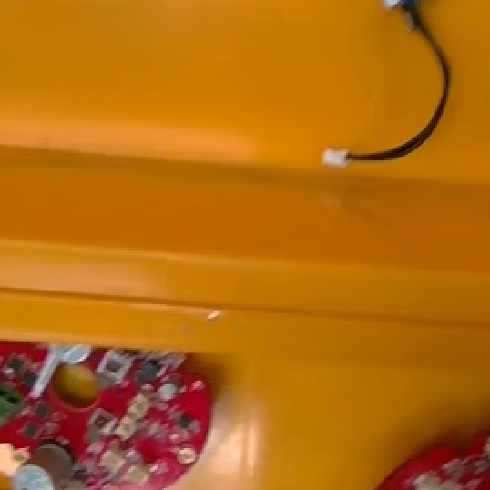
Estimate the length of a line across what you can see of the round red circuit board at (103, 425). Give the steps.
True size: about 8.0 cm
Edges: (8, 419), (208, 432)
Apparent size = sqrt((208 - 8)^2 + (432 - 419)^2) = 200 px
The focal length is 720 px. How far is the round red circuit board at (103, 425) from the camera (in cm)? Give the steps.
Depth = focal length * true size / apparent size = 720 * 8.0 / 200 = 28.8 cm
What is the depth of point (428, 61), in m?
0.239
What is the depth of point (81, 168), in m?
0.240
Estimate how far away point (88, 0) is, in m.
0.230
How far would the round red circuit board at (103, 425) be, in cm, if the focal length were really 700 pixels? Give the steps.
Depth = focal length * true size / apparent size = 700 * 8.0 / 200 = 28.0 cm
